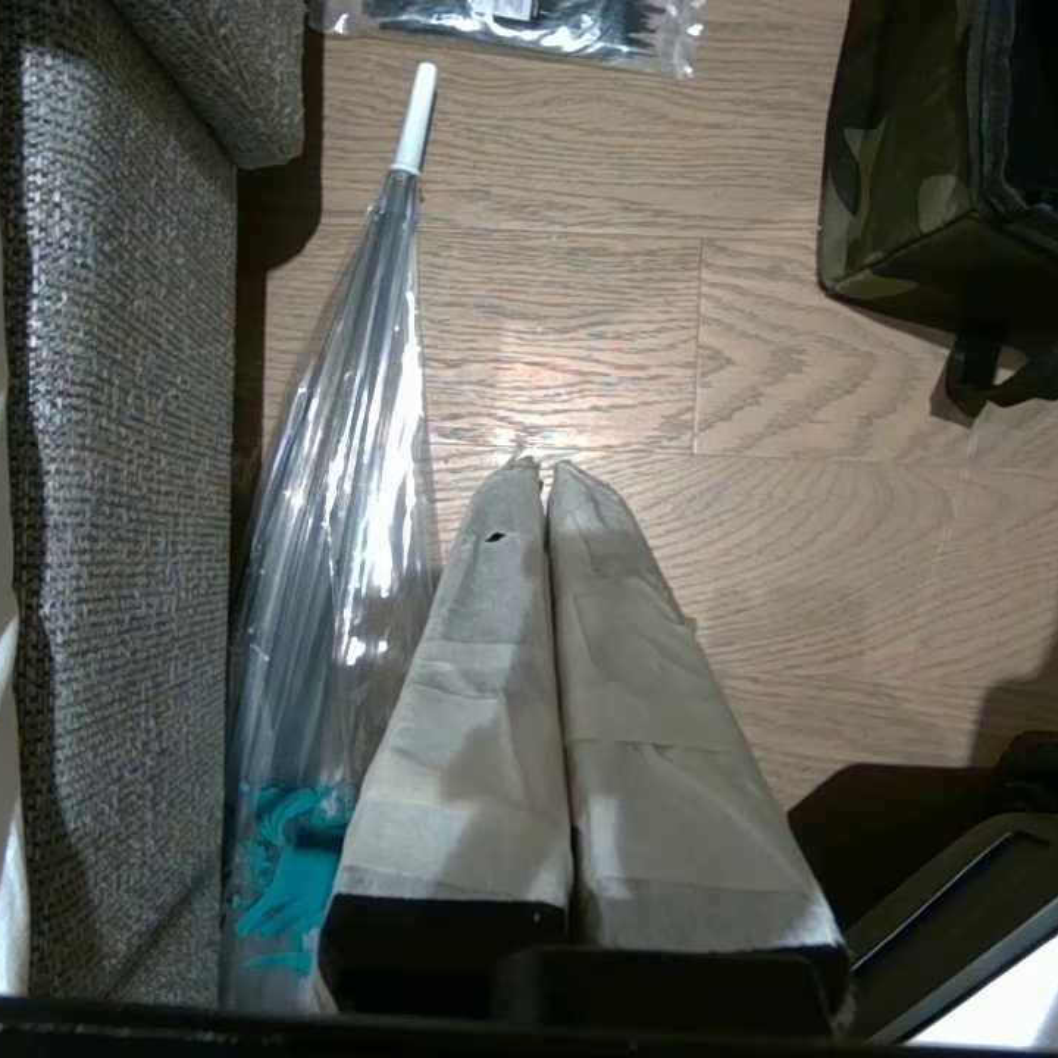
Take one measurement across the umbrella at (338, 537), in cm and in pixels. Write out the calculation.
Actual size ~ 10.2 cm
Edge pixels: (255, 521), (428, 555)
Size in the image = sqrt((428 - 255)**2 + (555 - 521)**2) = 176 px
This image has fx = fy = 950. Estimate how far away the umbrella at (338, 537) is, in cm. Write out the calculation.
Depth = focal length * actual size / size in the image = 950 * 10.2 / 176 = 55.1 cm
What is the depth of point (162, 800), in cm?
37.2
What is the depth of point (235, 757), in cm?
52.0
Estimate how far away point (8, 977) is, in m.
0.244
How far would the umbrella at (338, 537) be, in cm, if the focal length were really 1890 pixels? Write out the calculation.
Depth = focal length * actual size / size in the image = 1890 * 10.2 / 176 = 109.5 cm
